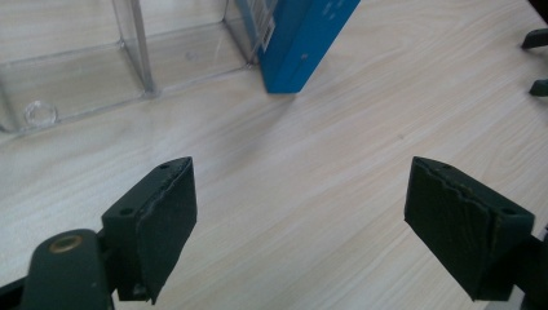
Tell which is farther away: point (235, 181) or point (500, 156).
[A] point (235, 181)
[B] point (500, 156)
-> [B] point (500, 156)
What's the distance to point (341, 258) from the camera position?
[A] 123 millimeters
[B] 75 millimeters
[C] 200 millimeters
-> [C] 200 millimeters
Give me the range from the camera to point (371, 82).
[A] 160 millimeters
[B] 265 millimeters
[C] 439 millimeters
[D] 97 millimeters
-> [B] 265 millimeters
